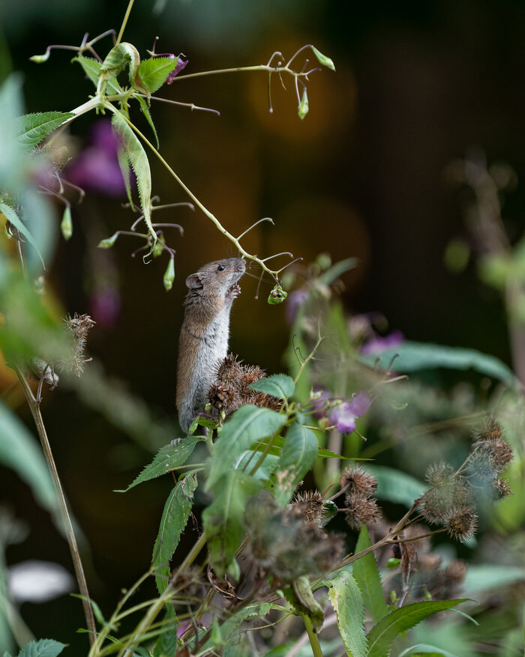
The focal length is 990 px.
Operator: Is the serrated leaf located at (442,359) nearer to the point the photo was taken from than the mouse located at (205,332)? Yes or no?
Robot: No
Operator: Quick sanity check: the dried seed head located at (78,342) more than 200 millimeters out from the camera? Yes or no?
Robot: Yes
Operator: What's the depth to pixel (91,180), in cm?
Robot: 60.3
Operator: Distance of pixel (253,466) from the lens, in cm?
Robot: 39.1
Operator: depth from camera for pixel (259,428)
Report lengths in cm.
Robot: 35.8
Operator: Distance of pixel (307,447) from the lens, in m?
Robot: 0.362
